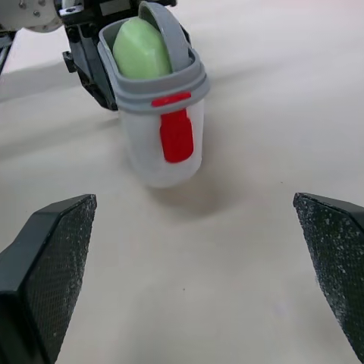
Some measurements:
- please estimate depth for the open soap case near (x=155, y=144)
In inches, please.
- 6.5 inches
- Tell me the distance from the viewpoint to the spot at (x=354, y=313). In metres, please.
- 0.074 metres
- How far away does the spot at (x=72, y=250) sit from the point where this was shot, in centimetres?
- 7.8 centimetres
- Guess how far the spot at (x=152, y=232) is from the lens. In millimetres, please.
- 186 millimetres
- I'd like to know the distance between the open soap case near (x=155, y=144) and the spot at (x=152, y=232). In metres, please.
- 0.057 metres
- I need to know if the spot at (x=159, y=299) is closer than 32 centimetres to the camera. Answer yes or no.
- yes
